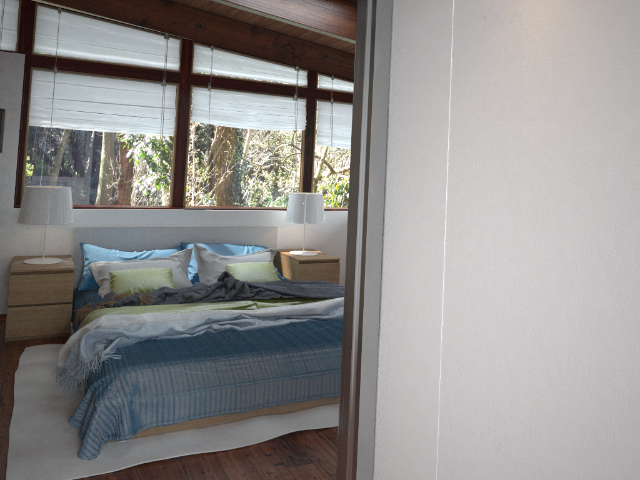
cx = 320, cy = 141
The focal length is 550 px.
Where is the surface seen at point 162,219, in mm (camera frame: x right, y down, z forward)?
(-1455, 719, 5029)

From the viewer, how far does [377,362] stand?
4.35 ft

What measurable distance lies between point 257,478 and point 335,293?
1810mm

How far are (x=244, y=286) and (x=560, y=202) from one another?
10.8 feet

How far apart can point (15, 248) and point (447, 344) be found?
4.39m

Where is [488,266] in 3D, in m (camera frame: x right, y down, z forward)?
(0.32, 0.24, 1.03)

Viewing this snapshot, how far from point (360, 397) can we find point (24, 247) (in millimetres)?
4111

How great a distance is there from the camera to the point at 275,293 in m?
4.02

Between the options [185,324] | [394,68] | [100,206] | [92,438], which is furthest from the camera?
[100,206]

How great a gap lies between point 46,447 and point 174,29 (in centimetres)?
374

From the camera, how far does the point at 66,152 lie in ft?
15.8

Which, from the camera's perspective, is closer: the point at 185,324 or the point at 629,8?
the point at 629,8

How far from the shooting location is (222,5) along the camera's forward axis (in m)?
5.18

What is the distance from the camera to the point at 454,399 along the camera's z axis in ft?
3.56

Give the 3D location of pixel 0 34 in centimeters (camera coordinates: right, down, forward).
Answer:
(-267, -89, 455)

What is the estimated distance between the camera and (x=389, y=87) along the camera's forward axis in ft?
4.49

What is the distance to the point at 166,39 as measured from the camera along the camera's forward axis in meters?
5.19

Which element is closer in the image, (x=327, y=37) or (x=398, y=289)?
(x=398, y=289)

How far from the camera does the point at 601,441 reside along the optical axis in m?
0.81

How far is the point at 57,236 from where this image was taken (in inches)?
182

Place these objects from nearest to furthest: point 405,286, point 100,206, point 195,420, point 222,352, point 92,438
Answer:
point 405,286, point 92,438, point 195,420, point 222,352, point 100,206

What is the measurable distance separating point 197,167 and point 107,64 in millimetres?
1261

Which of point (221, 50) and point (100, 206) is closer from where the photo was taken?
point (100, 206)
